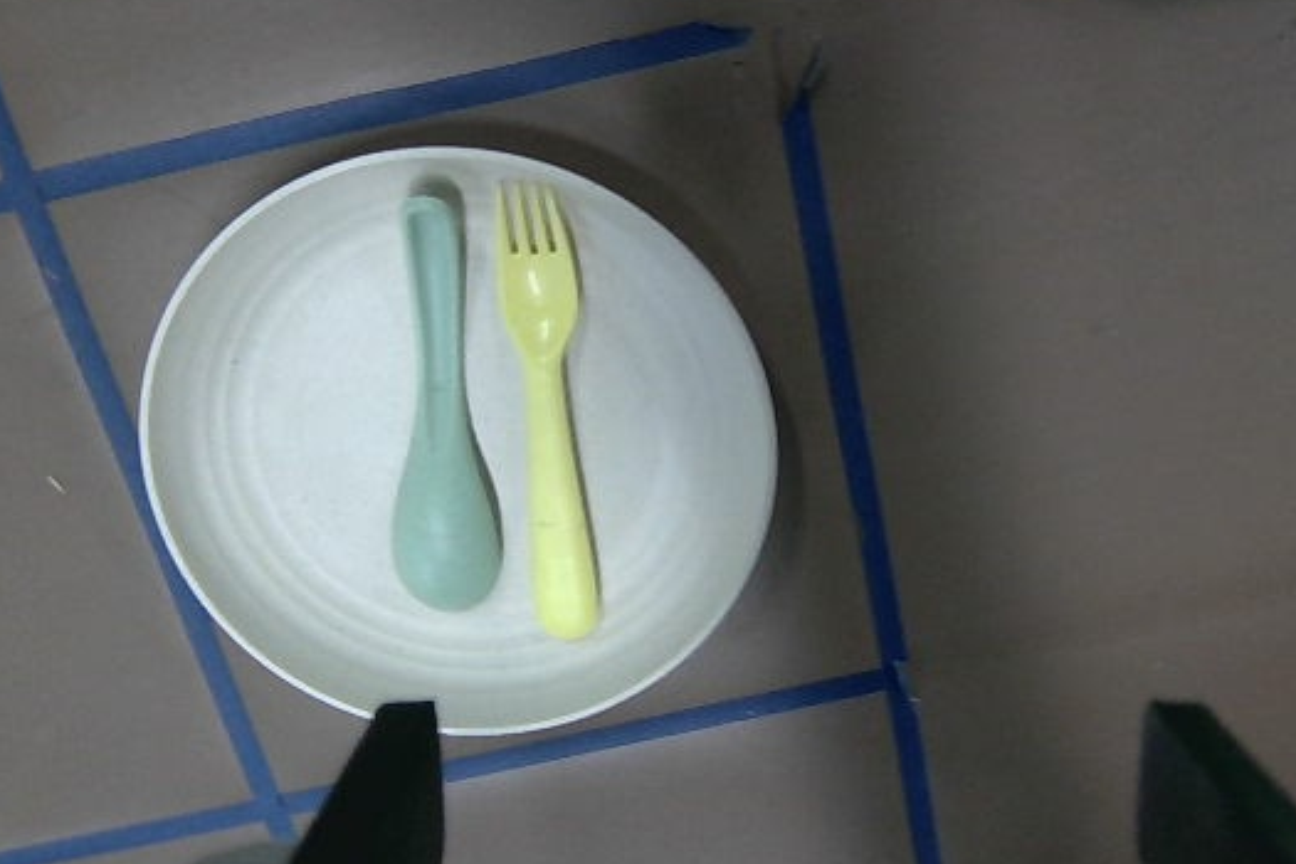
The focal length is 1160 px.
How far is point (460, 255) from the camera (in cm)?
37.5
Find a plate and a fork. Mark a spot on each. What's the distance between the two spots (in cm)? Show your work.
Plate: at (282, 369), depth: about 38.2 cm
Fork: at (541, 297), depth: about 36.6 cm
Gap in the image plane: about 9.1 cm
Depth gap = 38.2 - 36.6 = 1.6 cm
Straight-line distance = sqrt(gap in the image plane^2 + depth gap^2) = sqrt(9.1^2 + 1.6^2) = 9.2 cm
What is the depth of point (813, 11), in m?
0.36
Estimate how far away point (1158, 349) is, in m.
0.40
